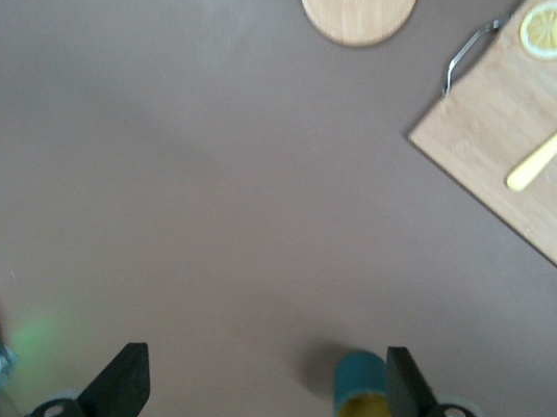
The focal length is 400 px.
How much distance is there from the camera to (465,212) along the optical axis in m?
0.50

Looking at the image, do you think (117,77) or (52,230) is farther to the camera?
(52,230)

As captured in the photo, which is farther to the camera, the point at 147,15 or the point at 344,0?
the point at 147,15

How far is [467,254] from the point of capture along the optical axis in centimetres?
50.6

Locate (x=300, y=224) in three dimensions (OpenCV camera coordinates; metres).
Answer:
(0.029, 0.021, 0.527)

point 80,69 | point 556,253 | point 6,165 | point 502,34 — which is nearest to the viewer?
point 502,34

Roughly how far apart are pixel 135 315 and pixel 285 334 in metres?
0.21

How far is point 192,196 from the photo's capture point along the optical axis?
539 millimetres

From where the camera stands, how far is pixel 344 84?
0.49 m

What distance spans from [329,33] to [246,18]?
104 mm

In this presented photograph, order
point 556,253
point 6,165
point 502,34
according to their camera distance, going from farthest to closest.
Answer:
point 6,165 > point 556,253 > point 502,34

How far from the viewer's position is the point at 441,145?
47.6cm

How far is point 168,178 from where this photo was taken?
1.769 ft

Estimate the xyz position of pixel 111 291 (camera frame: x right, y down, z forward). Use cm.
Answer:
(-23.5, 11.8, 57.5)

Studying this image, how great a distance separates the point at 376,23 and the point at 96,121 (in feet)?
1.23

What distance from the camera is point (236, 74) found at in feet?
1.66

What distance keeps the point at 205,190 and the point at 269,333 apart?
0.21 meters

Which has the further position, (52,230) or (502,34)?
(52,230)

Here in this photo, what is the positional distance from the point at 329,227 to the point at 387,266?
0.304 feet

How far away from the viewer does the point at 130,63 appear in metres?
0.52

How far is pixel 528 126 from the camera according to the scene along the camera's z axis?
461 millimetres

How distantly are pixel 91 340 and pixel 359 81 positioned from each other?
1.702 feet

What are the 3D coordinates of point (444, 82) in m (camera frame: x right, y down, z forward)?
(0.199, -0.152, 0.479)
